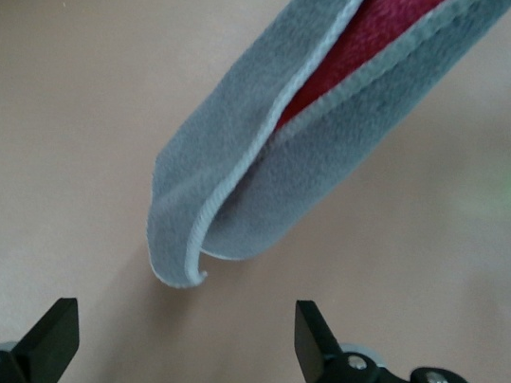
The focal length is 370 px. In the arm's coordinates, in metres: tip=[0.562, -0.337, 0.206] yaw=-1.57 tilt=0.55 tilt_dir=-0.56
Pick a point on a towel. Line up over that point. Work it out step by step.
Towel: at (392, 10)
Where the gripper would land: (134, 310)
Error right in the picture ≈ 0.039 m
Error up in the picture ≈ 0.084 m
Picture right, in the arm's axes = (cos(yaw), sin(yaw)) = (cos(-1.57), sin(-1.57)) = (0.001, -1.000)
Picture up, in the arm's axes = (-sin(yaw), cos(yaw)) = (1.000, 0.001)
Move = error right · picture right + error up · picture up = 0.039 · (0.001, -1.000) + 0.084 · (1.000, 0.001) = (0.084, -0.039) m
Target = tip + move = (0.562, -0.337) + (0.084, -0.039) = (0.646, -0.376) m
Distance to move = √(0.084² + (-0.039)²) = 0.093 m
Lined up before moving (within 0.02 m)? 0.093 ≥ 0.02, so no
